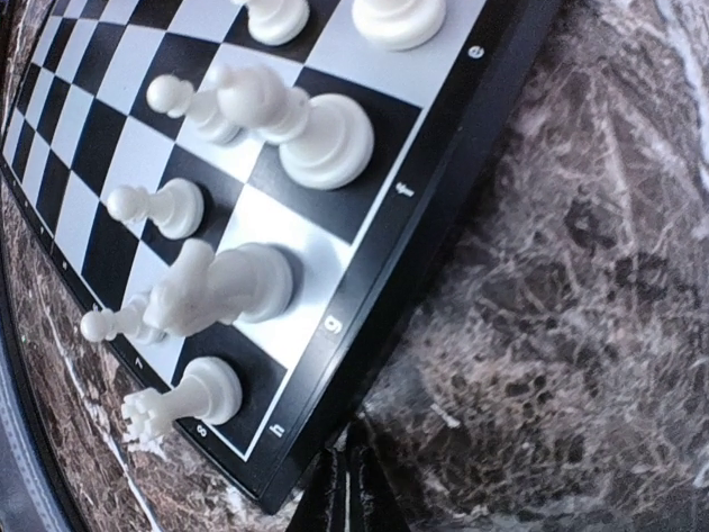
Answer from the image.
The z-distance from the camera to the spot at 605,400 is 7.3 cm.
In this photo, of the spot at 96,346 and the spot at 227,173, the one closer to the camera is the spot at 227,173.
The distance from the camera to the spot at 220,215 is 9.0 cm.
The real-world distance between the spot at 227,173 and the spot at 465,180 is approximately 5.6 cm.
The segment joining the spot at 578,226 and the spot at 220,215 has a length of 8.4 cm.
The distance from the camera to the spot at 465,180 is 7.3 cm.
